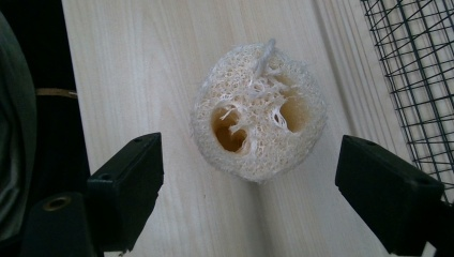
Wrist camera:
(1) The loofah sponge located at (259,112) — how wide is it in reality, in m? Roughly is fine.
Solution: ~0.06 m
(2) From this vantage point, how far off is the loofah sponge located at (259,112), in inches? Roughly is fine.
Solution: ~4 in
